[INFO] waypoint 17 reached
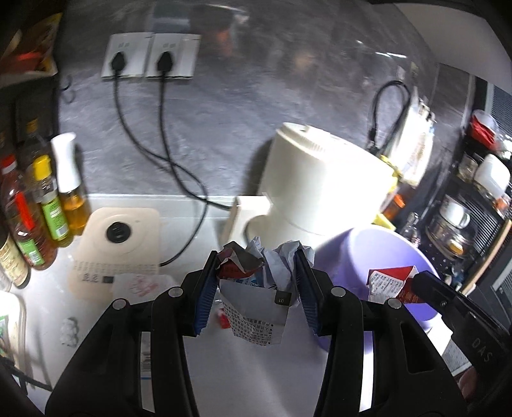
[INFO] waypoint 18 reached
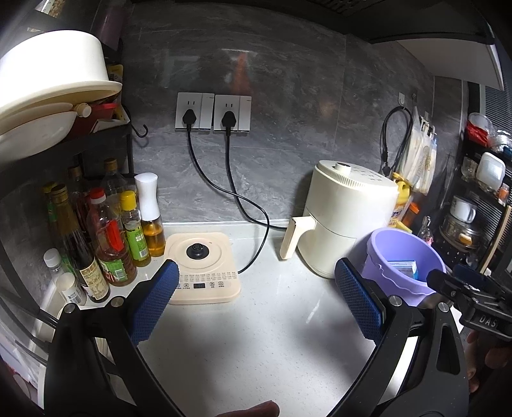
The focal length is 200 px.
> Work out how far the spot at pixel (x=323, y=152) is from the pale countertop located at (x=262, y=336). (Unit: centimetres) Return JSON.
{"result_cm": 49.7}
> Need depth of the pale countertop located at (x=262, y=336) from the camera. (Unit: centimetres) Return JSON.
{"result_cm": 30.4}
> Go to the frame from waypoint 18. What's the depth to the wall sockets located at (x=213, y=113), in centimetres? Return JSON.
{"result_cm": 41.3}
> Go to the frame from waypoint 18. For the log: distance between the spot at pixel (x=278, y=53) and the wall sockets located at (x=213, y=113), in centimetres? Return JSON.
{"result_cm": 22.6}
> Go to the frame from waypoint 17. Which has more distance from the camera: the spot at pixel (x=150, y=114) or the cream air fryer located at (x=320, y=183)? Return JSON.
{"result": "spot at pixel (x=150, y=114)"}
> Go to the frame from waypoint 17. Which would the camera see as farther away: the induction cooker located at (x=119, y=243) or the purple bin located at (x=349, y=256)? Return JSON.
{"result": "induction cooker"}
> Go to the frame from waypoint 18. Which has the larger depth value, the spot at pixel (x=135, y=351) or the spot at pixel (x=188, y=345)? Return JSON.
{"result": "spot at pixel (x=188, y=345)"}
